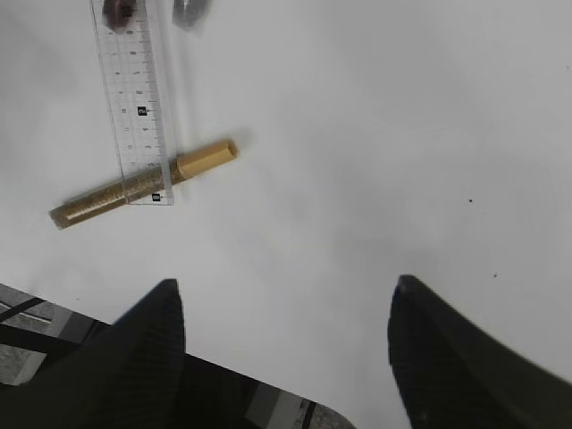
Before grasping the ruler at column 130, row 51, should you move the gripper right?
No.
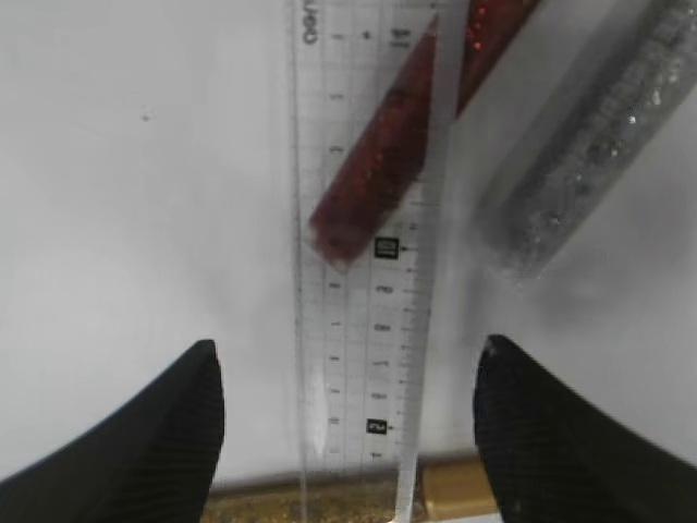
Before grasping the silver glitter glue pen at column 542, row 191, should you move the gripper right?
Yes.
